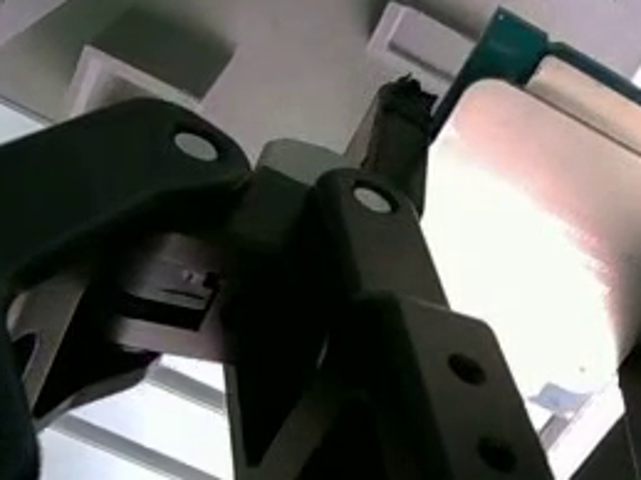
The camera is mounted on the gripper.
**Determine whether the spot at pixel [50, 261] or the spot at pixel [592, 322] is closer to the camera. Return JSON.**
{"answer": "spot at pixel [50, 261]"}

**Between the spot at pixel [261, 144] and the spot at pixel [238, 265], what's closest to the camera? Return JSON.**
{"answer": "spot at pixel [238, 265]"}

**Is the spot at pixel [384, 97] more than 0.07 m from where the picture was taken? Return JSON.**
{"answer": true}

**Tell me the distance from the viewpoint to the spot at pixel [80, 421]. In metres, please. A rough figure will do. Return JSON.**
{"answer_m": 0.39}

**Does the spot at pixel [23, 211] sit beyond the 0.06 m mark from the camera? Return JSON.**
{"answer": true}

